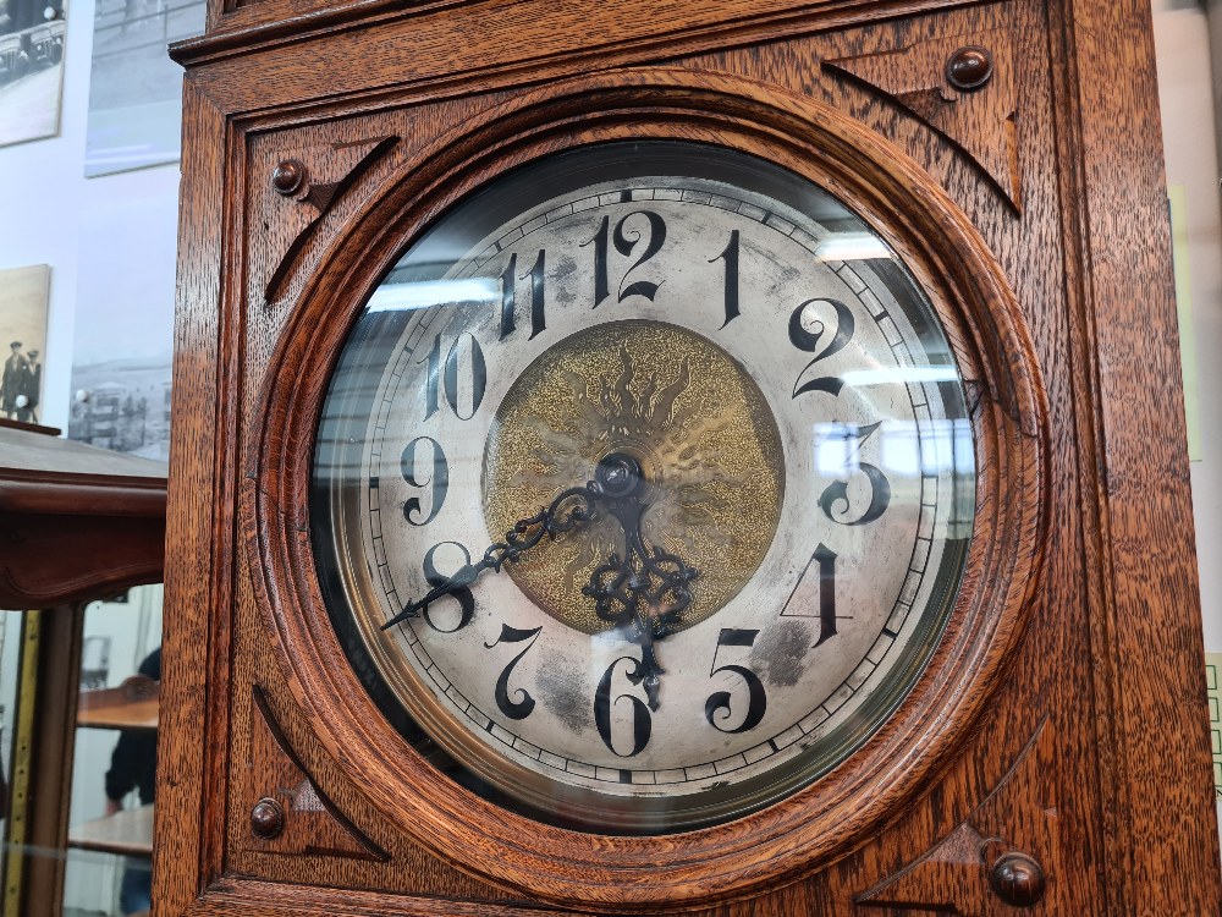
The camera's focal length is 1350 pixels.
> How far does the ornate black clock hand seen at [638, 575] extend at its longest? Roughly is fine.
130 mm
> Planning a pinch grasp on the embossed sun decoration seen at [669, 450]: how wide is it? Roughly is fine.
154 mm
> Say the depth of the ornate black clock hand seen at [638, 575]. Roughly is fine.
680 mm
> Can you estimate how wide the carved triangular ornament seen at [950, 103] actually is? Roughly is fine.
58 mm
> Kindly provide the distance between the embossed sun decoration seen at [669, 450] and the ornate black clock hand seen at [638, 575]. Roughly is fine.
64 mm
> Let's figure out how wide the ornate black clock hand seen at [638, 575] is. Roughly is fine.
58 mm
